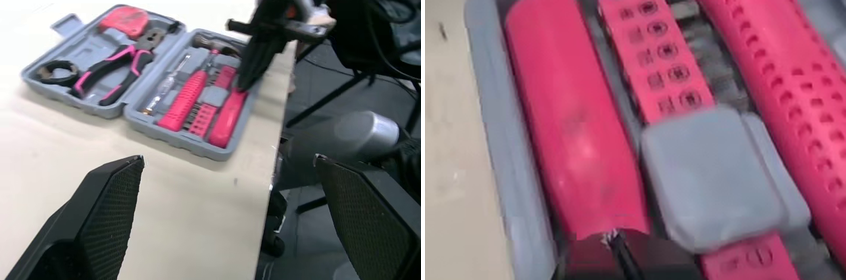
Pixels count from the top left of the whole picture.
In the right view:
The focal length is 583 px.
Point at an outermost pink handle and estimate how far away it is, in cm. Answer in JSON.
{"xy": [575, 142], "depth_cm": 12.9}
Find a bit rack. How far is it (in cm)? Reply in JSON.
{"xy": [671, 61], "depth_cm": 14.0}
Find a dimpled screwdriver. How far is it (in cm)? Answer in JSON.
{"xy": [818, 121], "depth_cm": 12.1}
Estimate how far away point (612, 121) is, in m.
0.132
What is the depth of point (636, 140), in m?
0.136
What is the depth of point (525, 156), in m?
0.131
